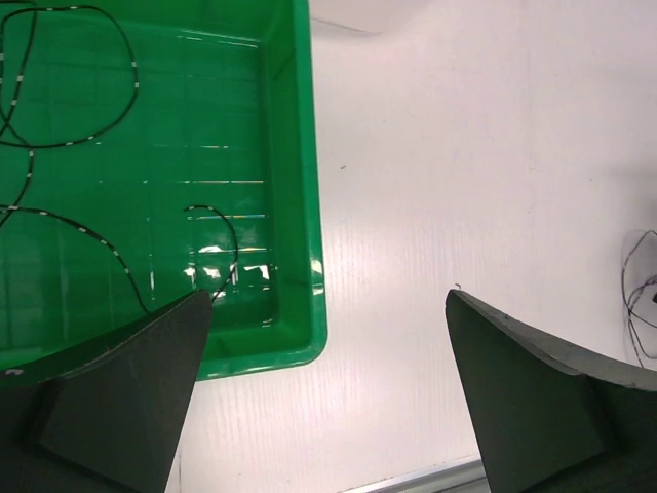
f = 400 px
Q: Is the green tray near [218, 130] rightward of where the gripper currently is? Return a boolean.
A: False
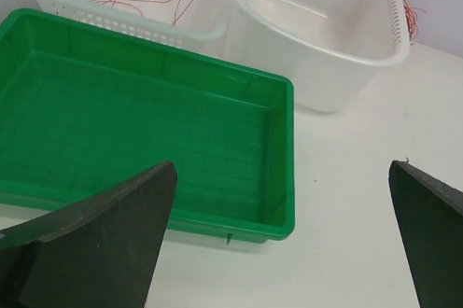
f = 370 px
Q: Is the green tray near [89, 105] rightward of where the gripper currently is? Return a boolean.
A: False
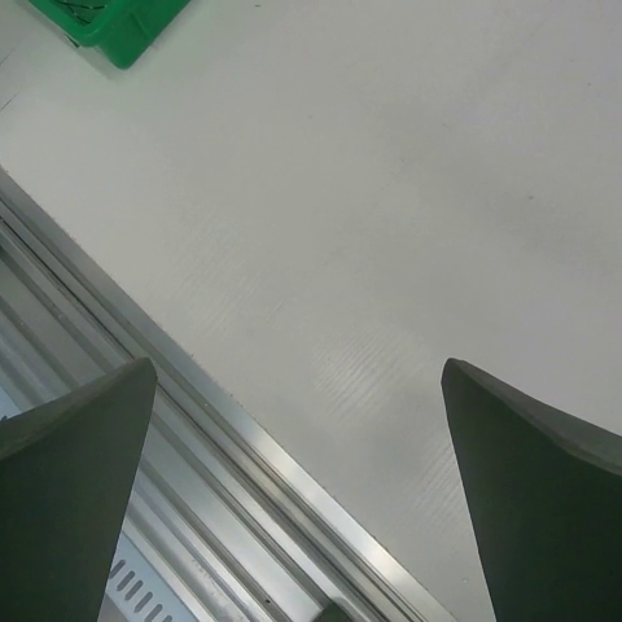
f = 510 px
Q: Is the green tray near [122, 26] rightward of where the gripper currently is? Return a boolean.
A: False
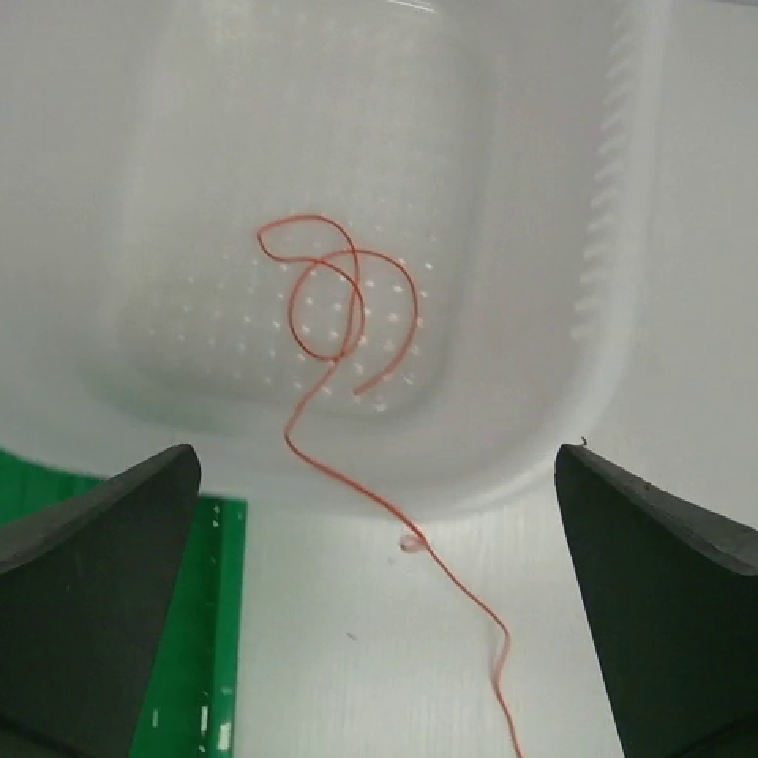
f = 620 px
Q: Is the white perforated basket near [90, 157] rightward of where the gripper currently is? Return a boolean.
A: False
